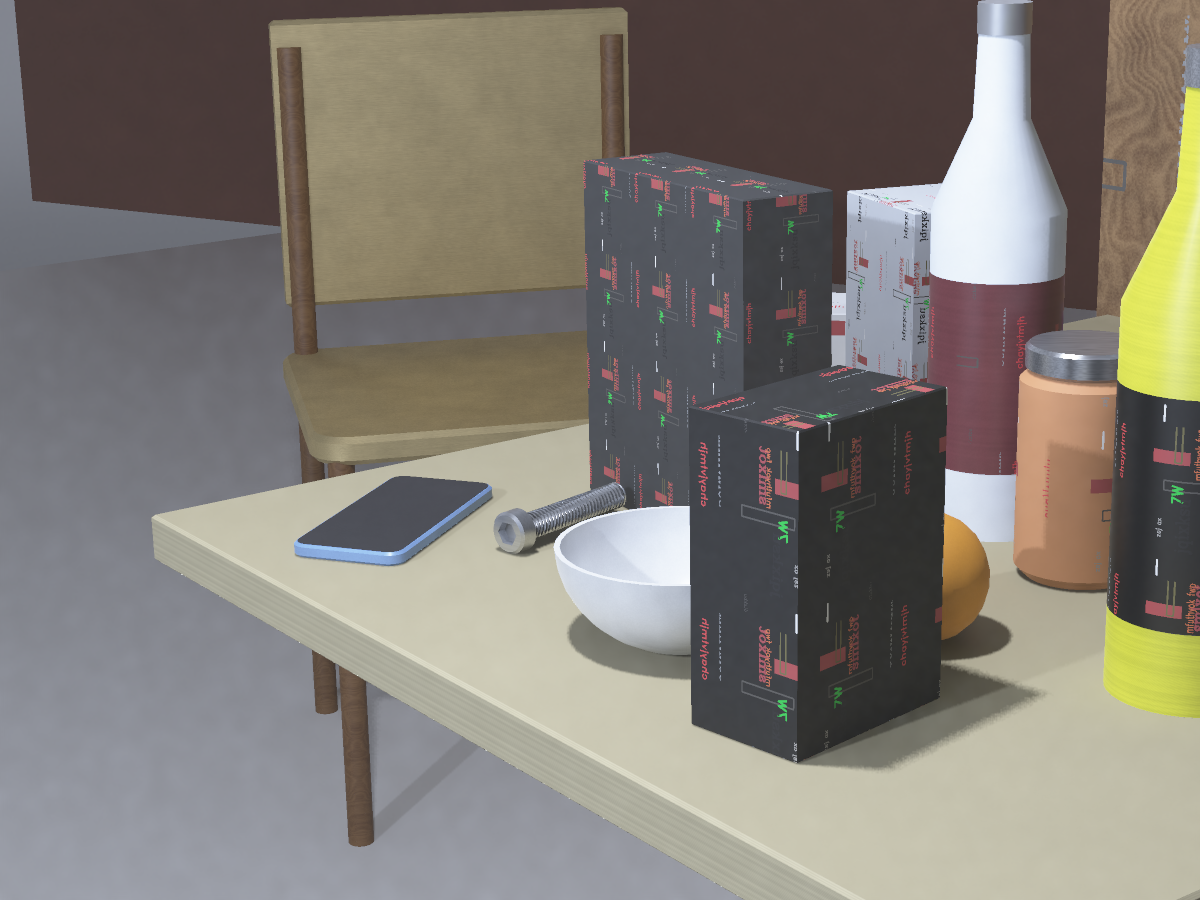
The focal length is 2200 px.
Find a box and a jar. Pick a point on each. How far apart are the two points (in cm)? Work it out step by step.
Box: pixel (693, 304), depth ≈ 122.6 cm
Jar: pixel (1066, 458), depth ≈ 115.4 cm
Offset across the image ≈ 21.1 cm
Depth offset = 122.6 - 115.4 = 7.2 cm
Distance = √(offset across the image² + depth offset²) = √(21.1² + 7.2²) = 22.3 cm
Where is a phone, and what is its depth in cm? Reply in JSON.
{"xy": [393, 521], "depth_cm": 129.0}
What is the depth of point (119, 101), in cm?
630.5
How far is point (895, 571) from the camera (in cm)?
99.3
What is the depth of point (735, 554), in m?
0.968
